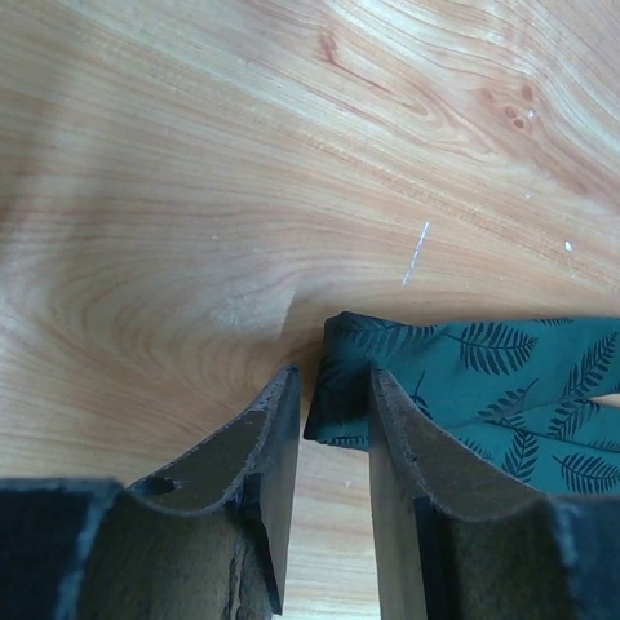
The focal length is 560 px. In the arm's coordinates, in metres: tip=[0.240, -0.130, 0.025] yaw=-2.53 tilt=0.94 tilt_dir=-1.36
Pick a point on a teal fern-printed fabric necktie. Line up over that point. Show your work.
Teal fern-printed fabric necktie: pixel (501, 377)
Where the gripper would land: (314, 373)
Gap right in the image ≈ 0.070 m
Gap up in the image ≈ -0.006 m
Image right, in the arm's axes = (cos(yaw), sin(yaw)) = (cos(-2.53), sin(-2.53)) = (-0.819, -0.574)
Image up, in the arm's axes = (-sin(yaw), cos(yaw)) = (0.574, -0.819)
Move = gap right * image right + gap up * image up = 0.070 * (-0.819, -0.574) + (-0.006) * (0.574, -0.819) = (-0.061, -0.035) m
Target = tip + move = (0.240, -0.130) + (-0.061, -0.035) = (0.179, -0.165) m
Distance to move = sqrt((-0.061)^2 + (-0.035)^2) = 0.070 m
Lined up before moving (within 0.02 m)? 0.070 >= 0.02, so no
